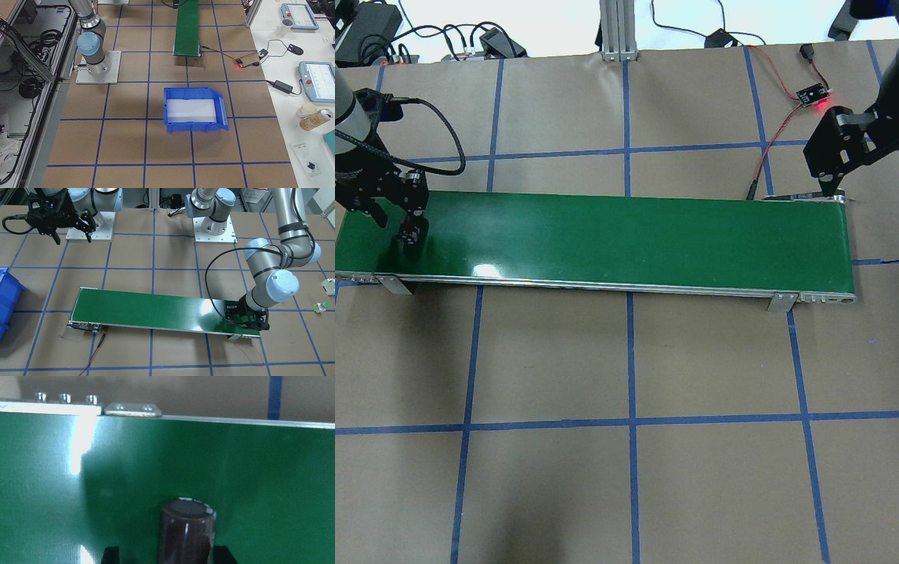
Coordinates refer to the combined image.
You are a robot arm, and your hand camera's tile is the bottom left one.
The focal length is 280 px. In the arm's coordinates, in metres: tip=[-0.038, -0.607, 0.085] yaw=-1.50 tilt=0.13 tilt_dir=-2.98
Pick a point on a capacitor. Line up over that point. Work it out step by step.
Capacitor: pixel (185, 552)
Spot straight below the gripper: (164, 561)
Error right in the image ≈ 0.010 m
Error up in the image ≈ 0.013 m
Image right, in the arm's axes = (cos(yaw), sin(yaw)) = (cos(-1.50), sin(-1.50)) = (0.071, -0.997)
Image up, in the arm's axes = (-sin(yaw), cos(yaw)) = (0.997, 0.071)
Move = error right · image right + error up · image up = 0.010 · (0.071, -0.997) + 0.013 · (0.997, 0.071) = (0.014, -0.009) m
New position = tip + move = (-0.038, -0.607) + (0.014, -0.009) = (-0.024, -0.616) m
Length of the move = √(0.014² + (-0.009)²) = 0.017 m
Already lined up (within 0.02 m)? 0.017 < 0.02, so yes
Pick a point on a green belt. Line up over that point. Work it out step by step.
Green belt: pixel (27, 485)
Spot straight below the gripper: (164, 561)
Error right in the image ≈ -0.079 m
Error up in the image ≈ 0.043 m
Image right, in the arm's axes = (cos(yaw), sin(yaw)) = (cos(-1.50), sin(-1.50)) = (0.071, -0.997)
Image up, in the arm's axes = (-sin(yaw), cos(yaw)) = (0.997, 0.071)
Move = error right · image right + error up · image up = -0.079 · (0.071, -0.997) + 0.043 · (0.997, 0.071) = (0.037, 0.082) m
New position = tip + move = (-0.038, -0.607) + (0.037, 0.082) = (-0.001, -0.525) m
Length of the move = √(0.037² + 0.082²) = 0.090 m
Already lined up (within 0.02 m)? 0.090 ≥ 0.02, so no
